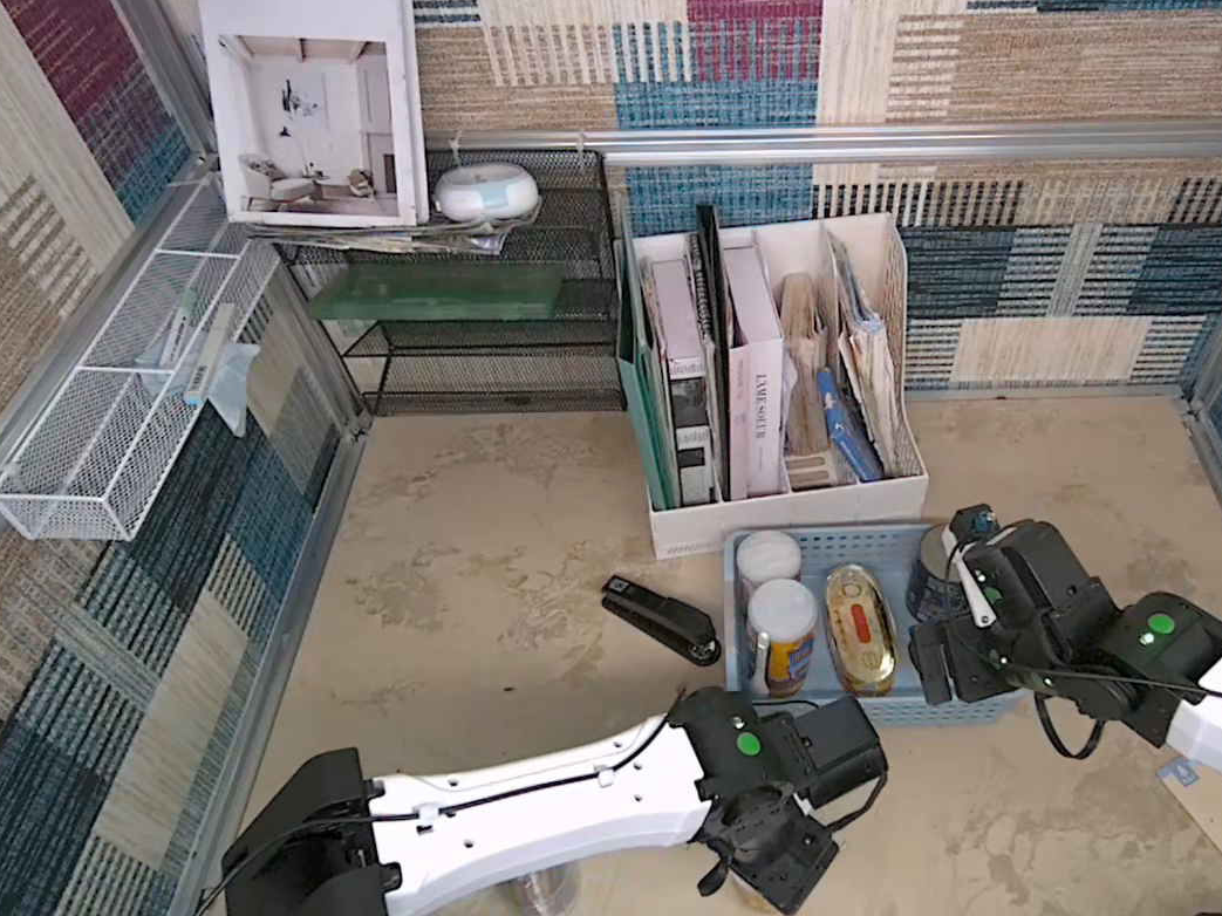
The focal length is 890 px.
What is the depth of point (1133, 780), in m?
0.894
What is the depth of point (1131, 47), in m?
0.904
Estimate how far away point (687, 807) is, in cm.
50.0
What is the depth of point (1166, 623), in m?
0.542
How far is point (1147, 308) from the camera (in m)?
1.172
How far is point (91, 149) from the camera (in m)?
0.784
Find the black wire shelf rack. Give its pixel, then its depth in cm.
(539, 318), 96.2 cm
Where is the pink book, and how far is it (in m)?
(753, 312), 0.964 m
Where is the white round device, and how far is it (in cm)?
(466, 191), 89.7 cm
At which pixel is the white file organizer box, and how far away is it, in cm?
(785, 364), 95.8 cm
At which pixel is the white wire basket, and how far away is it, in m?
(83, 470), 0.711 m
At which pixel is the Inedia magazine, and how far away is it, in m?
(316, 40), 0.783 m
